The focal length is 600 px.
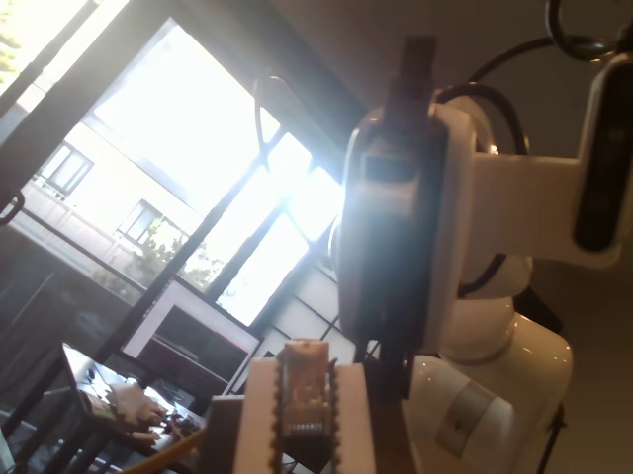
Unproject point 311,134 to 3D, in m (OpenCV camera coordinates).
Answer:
(-0.028, -0.458, 2.586)

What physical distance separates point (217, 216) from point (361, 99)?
846 mm

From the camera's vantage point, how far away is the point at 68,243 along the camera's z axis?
8.864 feet

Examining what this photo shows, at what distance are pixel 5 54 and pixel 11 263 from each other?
886 mm

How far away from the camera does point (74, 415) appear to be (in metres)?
1.658

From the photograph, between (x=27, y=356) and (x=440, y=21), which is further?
(x=27, y=356)

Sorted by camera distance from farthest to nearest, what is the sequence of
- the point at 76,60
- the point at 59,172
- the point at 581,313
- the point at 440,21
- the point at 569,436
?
the point at 581,313 → the point at 569,436 → the point at 59,172 → the point at 76,60 → the point at 440,21

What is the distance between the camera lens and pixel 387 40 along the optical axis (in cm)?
214.9

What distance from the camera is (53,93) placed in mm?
2243

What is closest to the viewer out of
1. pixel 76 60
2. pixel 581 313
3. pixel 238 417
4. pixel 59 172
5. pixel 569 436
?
pixel 238 417

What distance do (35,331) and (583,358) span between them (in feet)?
8.590

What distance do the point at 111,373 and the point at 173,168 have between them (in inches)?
41.10

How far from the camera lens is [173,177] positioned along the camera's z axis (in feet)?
9.002

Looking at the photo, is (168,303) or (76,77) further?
(76,77)

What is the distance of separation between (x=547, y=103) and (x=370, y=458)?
2218 mm

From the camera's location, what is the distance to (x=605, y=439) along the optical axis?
2697mm

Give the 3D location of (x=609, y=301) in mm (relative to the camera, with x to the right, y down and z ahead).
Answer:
(1525, 315, 3177)

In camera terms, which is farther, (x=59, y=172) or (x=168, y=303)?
(x=59, y=172)

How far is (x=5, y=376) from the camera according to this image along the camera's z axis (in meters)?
2.676

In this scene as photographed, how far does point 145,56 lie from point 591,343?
8.271 feet

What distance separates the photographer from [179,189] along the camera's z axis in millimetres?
2768

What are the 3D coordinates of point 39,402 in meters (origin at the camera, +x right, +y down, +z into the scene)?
(-0.907, 0.525, 1.983)

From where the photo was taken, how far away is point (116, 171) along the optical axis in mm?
2686
